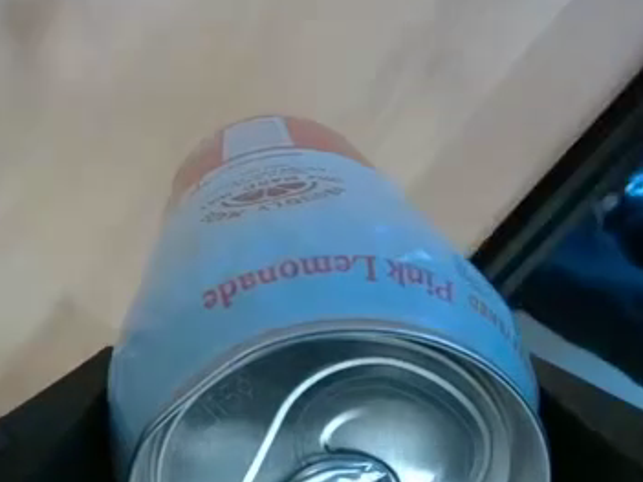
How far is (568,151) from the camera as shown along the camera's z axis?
0.289 metres

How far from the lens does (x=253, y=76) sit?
0.806ft

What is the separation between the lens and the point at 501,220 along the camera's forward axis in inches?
11.59

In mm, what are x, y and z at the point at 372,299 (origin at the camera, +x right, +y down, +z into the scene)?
(6, 8, 79)

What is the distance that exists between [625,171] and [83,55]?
24.4 centimetres

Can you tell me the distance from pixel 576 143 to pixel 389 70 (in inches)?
3.77

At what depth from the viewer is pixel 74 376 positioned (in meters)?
0.086

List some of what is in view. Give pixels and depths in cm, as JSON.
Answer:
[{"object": "canned beverage", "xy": [330, 427], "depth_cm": 8.4}]

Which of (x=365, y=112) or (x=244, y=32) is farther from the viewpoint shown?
(x=365, y=112)

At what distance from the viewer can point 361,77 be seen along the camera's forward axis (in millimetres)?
256

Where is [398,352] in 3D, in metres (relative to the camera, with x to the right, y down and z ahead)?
(0.010, 0.015, 0.082)

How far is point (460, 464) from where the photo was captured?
8.9cm

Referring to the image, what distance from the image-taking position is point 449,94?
268 millimetres

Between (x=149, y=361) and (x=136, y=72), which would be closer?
(x=149, y=361)

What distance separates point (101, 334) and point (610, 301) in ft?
0.818

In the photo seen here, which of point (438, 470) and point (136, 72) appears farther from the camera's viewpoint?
point (136, 72)

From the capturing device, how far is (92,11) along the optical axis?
0.223m

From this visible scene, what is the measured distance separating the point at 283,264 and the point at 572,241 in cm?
24.7
